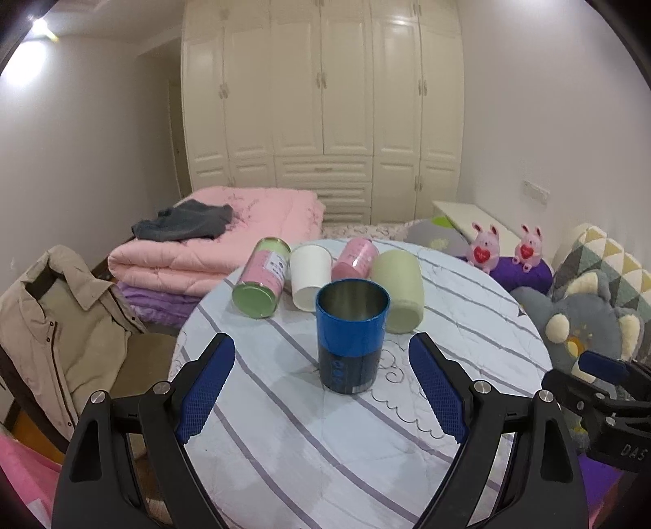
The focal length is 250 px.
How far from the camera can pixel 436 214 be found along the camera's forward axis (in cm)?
161.8

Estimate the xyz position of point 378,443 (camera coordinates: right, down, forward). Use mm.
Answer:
(55, 166, 190)

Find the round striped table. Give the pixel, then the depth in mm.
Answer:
(468,326), 314 mm

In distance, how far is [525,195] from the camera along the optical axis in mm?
1069

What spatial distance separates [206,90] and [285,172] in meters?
1.030

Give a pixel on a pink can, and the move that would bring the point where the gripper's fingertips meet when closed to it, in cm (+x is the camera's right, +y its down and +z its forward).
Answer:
(354, 259), offset (5.3, -4.7, 24.9)

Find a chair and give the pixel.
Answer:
(57,338)

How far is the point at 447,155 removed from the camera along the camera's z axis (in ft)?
5.819

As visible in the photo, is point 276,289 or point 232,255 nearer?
point 276,289

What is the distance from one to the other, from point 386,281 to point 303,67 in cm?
193.4

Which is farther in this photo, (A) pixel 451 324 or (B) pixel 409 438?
(A) pixel 451 324

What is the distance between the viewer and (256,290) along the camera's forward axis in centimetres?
32.4

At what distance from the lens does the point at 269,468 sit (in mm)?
168

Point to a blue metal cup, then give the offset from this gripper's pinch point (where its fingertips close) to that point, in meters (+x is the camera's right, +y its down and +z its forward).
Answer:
(351, 336), offset (0.026, 0.021, 0.068)

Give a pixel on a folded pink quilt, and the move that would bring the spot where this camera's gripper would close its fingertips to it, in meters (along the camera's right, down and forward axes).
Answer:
(228, 240), offset (-0.360, -0.140, 0.812)

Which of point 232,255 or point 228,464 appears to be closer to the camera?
point 228,464

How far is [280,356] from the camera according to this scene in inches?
11.42

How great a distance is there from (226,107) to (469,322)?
7.012ft

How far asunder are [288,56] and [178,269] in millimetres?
1744

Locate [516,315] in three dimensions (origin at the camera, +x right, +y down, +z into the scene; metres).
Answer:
(0.326, 0.080, 0.317)

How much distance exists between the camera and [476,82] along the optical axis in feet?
4.130

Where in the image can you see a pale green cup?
[401, 291]

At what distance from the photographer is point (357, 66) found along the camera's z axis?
4.769 ft
